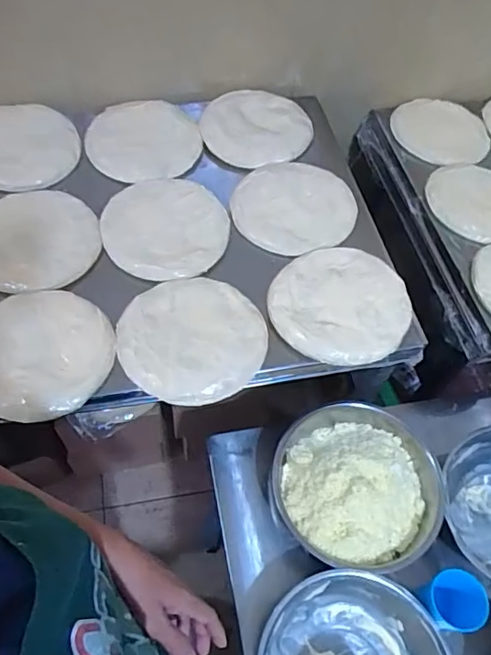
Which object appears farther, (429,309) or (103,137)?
(429,309)

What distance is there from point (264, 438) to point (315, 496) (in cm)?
14.9

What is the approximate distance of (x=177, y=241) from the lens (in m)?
0.868

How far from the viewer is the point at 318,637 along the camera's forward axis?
76.9 centimetres

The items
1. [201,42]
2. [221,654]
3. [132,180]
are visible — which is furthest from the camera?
[221,654]

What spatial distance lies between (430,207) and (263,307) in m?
0.432

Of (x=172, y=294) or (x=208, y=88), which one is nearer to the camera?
(x=172, y=294)

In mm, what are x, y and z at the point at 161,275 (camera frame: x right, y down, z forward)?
(-134, -83, 837)

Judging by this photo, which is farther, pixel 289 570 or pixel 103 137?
pixel 103 137

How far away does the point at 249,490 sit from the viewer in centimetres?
89.2

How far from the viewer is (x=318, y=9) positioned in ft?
3.568

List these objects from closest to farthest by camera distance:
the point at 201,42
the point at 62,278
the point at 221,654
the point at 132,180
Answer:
the point at 62,278 < the point at 132,180 < the point at 201,42 < the point at 221,654

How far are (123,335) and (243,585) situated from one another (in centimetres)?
42.8

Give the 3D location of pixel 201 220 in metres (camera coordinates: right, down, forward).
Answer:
(-0.076, -0.182, 0.900)

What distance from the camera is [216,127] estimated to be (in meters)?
1.024

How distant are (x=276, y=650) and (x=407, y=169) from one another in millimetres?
906

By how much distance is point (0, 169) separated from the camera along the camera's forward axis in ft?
3.061

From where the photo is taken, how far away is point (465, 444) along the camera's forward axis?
2.971 feet

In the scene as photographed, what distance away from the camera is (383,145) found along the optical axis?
114.4 cm

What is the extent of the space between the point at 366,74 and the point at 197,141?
0.545 m

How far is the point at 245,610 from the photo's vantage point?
787 millimetres

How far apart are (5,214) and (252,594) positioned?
28.81 inches

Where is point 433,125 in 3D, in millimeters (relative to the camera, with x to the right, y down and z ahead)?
(402, -431, 1140)
